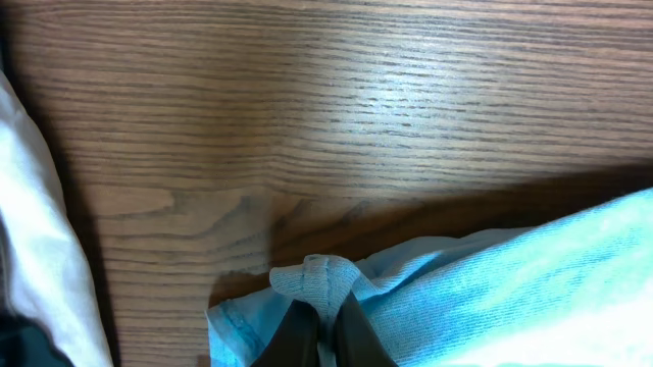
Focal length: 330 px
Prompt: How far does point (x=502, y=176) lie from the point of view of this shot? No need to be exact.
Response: 171 millimeters.

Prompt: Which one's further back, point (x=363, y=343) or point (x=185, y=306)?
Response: Point (x=185, y=306).

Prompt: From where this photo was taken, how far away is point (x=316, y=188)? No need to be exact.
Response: 171 millimeters.

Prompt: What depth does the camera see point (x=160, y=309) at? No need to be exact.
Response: 186 millimeters.

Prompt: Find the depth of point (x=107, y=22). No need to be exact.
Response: 150 millimeters.

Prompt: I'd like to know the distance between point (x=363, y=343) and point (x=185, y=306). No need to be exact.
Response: 157 millimeters.

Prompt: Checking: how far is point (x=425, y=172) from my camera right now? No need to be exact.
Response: 170 millimeters.

